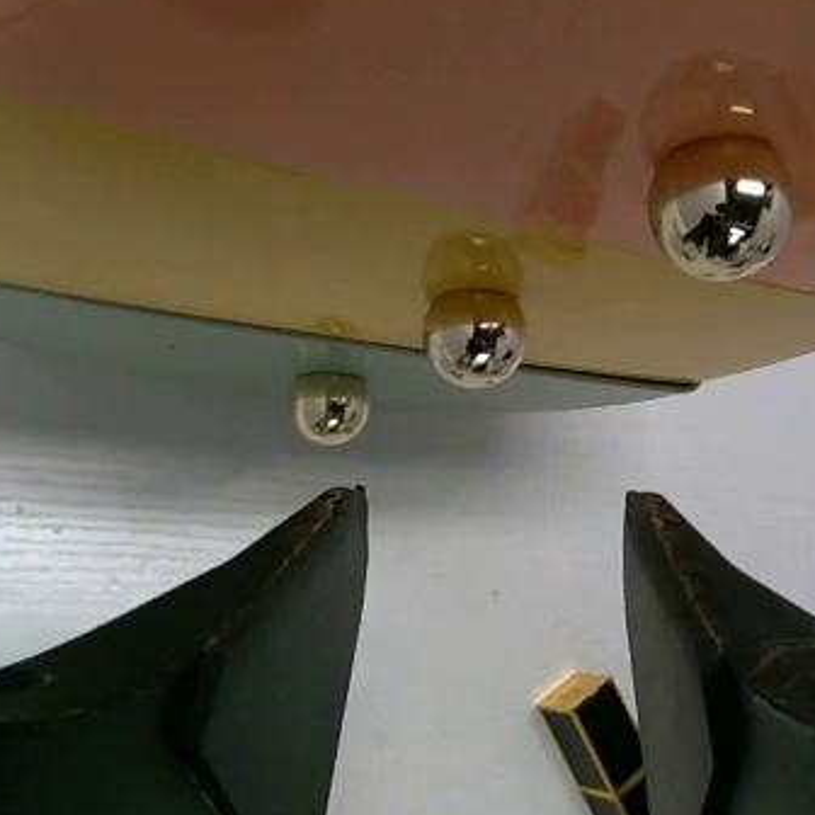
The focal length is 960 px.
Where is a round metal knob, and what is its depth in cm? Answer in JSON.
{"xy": [476, 328], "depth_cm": 20.3}
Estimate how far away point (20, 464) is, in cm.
27.6
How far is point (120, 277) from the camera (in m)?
0.195
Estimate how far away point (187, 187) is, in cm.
15.7
